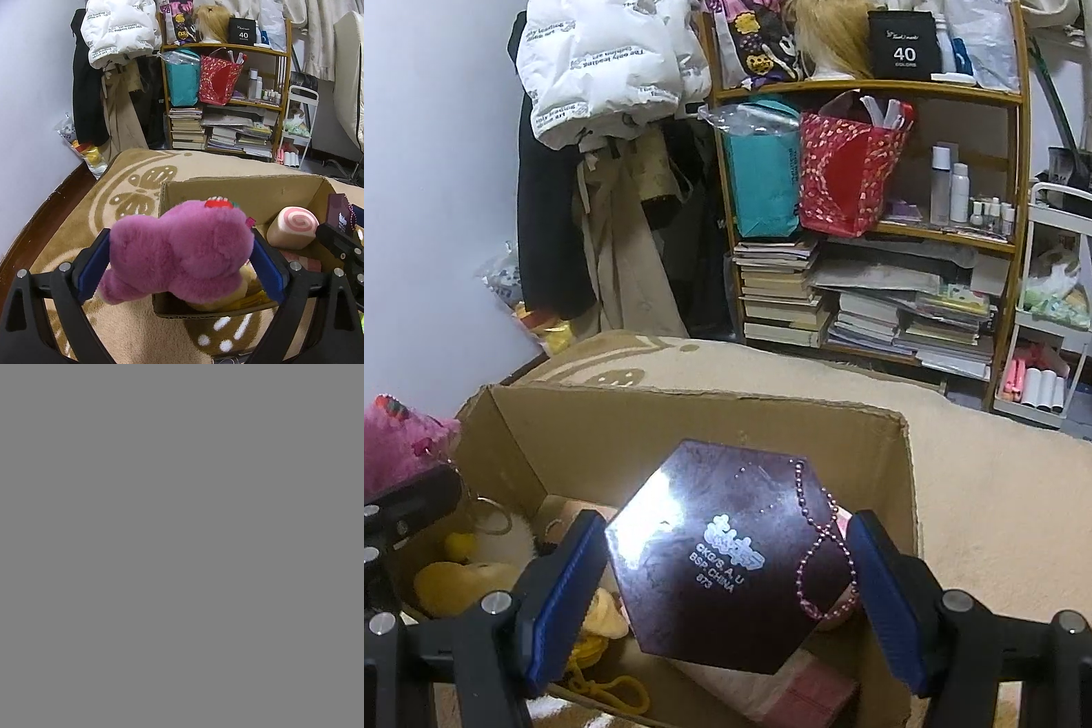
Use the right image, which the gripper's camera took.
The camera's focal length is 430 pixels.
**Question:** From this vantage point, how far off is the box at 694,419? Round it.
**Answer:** 21 centimeters.

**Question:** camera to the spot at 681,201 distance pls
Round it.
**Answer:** 107 centimeters.

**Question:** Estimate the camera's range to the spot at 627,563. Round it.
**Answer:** 11 centimeters.

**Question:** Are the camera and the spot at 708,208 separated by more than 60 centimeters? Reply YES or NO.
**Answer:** YES.

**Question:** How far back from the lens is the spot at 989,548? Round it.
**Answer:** 22 centimeters.

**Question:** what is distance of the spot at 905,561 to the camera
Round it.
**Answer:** 8 centimeters.

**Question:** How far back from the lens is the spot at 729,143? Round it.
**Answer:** 84 centimeters.

